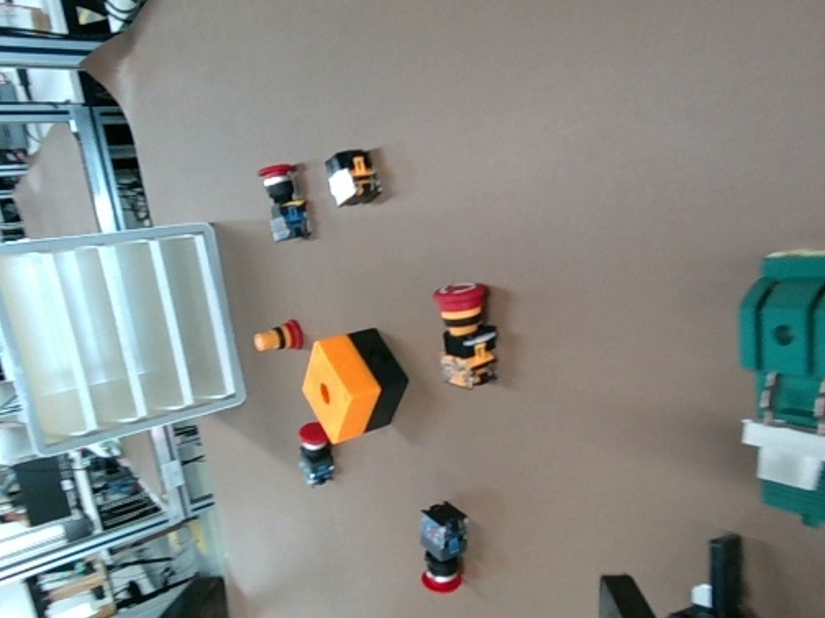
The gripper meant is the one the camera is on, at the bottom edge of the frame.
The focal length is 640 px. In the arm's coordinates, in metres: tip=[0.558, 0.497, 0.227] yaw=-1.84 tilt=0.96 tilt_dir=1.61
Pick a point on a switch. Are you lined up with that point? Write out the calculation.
Switch: pixel (817, 387)
Spot straight below the gripper: (792, 402)
Offset right in the picture ≈ 0.009 m
Offset up in the picture ≈ 0.010 m
Picture right, in the arm's axes = (cos(yaw), sin(yaw)) = (cos(-1.84), sin(-1.84)) = (-0.266, -0.964)
Picture up, in the arm's axes = (-sin(yaw), cos(yaw)) = (0.964, -0.266)
Move = offset right · picture right + offset up · picture up = 0.009 · (-0.266, -0.964) + 0.010 · (0.964, -0.266) = (0.007, -0.011) m
New position = tip + move = (0.558, 0.497) + (0.007, -0.011) = (0.565, 0.486) m
Distance to move = √(0.007² + (-0.011)²) = 0.013 m
Lined up (within 0.02 m)? 0.013 < 0.02, so yes
